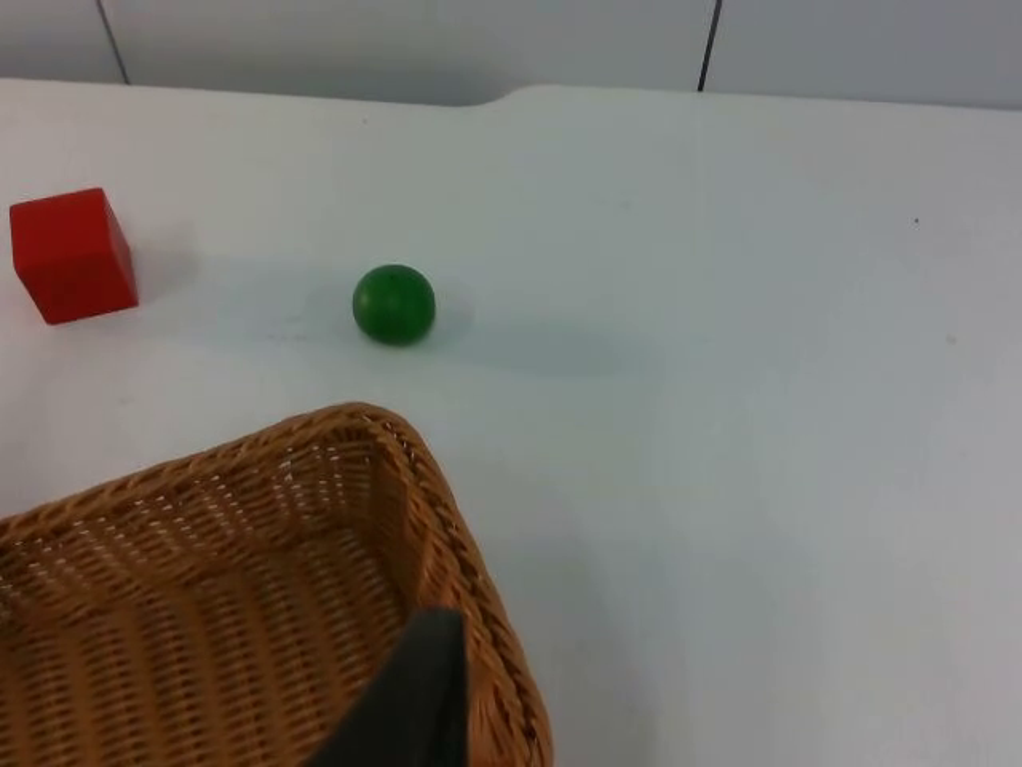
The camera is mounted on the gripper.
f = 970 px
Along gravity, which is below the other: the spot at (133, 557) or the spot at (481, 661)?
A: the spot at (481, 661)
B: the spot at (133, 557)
B: the spot at (133, 557)
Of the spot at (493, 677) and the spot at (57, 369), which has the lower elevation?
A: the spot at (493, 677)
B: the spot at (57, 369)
B: the spot at (57, 369)
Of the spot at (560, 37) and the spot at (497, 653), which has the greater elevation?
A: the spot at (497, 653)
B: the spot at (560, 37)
A: the spot at (497, 653)
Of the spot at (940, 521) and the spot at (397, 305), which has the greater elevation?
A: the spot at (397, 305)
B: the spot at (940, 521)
A: the spot at (397, 305)
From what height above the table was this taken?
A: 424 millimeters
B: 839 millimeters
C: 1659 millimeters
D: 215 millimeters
A: 424 millimeters
